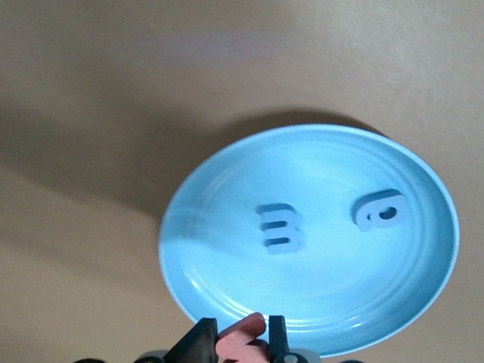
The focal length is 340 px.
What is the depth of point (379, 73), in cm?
18.2
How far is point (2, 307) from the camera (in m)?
0.286
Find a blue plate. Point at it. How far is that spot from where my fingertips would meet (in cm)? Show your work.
Where the fingertips would meet: at (239, 331), depth ≈ 16.4 cm
Blue plate: at (320, 225), depth ≈ 23.0 cm
Forward = object depth − fingertip depth = 23.0 − 16.4 = 6.6 cm
Right of the fingertips ≈ 5.1 cm
Down from the fingertips ≈ -4.9 cm
Total distance = √(forward² + right² + down²) = √(6.6² + 5.1² + (-4.9)²) = 9.7 cm
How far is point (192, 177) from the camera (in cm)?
19.5
